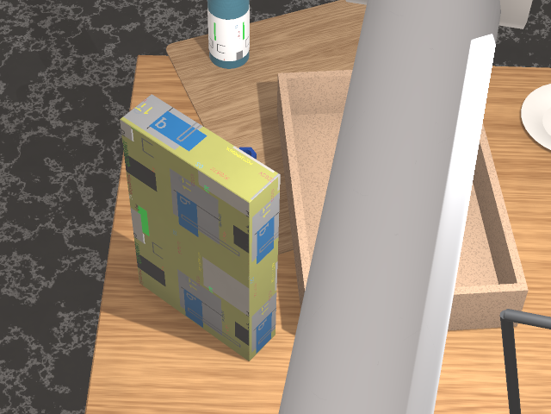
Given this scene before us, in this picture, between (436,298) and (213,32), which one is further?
(213,32)

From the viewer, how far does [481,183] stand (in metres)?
1.533

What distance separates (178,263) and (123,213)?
0.206m

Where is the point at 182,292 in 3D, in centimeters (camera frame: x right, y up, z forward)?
(-11.1, -10.2, 140.8)

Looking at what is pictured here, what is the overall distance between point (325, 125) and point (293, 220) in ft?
0.685

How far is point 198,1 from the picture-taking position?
2.926 metres

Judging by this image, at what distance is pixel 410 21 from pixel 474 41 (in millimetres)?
37

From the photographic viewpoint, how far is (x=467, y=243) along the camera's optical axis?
4.969 ft

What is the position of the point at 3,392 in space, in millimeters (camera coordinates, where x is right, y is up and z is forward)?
(-507, -345, 2213)

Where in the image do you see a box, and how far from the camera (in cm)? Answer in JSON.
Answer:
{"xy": [203, 224], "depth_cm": 126.8}

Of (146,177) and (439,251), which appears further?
(146,177)

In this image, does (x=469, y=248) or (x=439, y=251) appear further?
(x=469, y=248)

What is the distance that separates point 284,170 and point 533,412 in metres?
0.458

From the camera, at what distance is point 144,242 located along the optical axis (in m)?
1.392

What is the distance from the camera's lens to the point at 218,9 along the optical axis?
1634 mm

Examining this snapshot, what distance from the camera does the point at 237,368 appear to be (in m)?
1.397

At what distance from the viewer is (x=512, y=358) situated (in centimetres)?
117.6

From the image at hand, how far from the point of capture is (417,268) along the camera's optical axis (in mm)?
588
